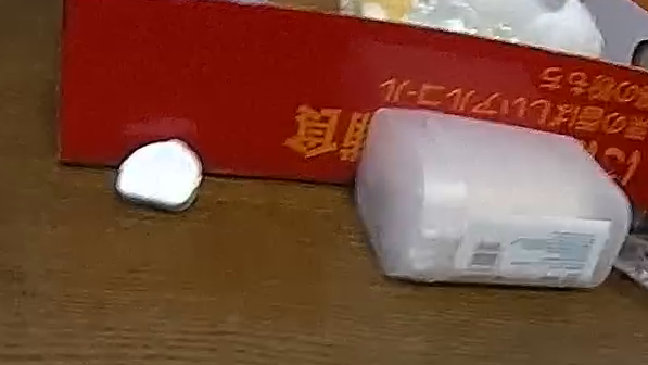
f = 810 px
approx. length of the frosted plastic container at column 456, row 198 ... 99 millimetres
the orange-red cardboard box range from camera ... 288 millimetres
